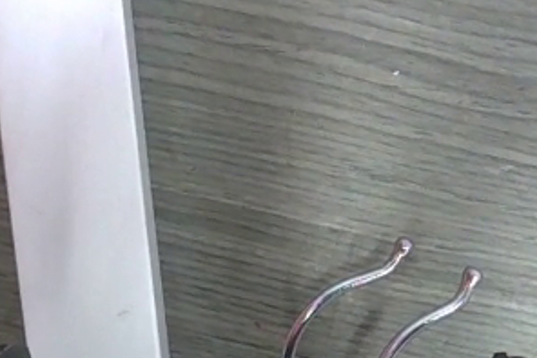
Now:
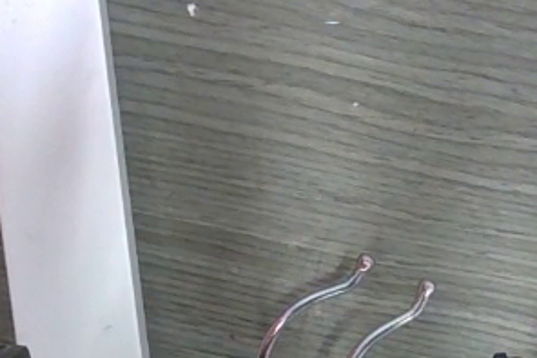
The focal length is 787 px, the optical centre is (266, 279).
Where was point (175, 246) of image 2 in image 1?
[196, 225]
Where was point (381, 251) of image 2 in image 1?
[420, 234]
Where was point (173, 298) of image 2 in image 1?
[194, 282]
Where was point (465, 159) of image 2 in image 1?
[514, 135]
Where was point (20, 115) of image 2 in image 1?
[30, 80]
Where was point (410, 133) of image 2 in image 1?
[455, 106]
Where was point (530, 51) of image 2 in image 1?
out of view
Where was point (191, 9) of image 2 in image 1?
out of view
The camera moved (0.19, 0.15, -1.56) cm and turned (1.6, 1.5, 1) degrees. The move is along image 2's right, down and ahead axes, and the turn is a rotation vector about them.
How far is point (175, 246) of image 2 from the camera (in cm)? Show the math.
Same point in image 1: (196, 225)
Lens distortion: small
Corrected for the turn = (196, 225) rotated by (-1.6, -1.5, -1) degrees = (175, 248)
Parallax in y = 248 - 246 = 2 px, too small to triangulate
Depth by eye ≈ 20.4 cm
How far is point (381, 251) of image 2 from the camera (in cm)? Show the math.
Same point in image 1: (420, 234)
Lens distortion: small
Corrected for the turn = (420, 234) rotated by (-1.6, -1.5, -1) degrees = (398, 254)
Parallax in x = 398 - 381 = 17 px
Pixels from centre = 398 - 266 = 132 px
Depth = (focal length * move right - pixels from centre * move ahead) / parallax = (787 * 0.19 - 132 * (-1.56)) / 17 = (149.53 - (-205.92)) / 17 = 355.45 / 17 = 20.9 cm
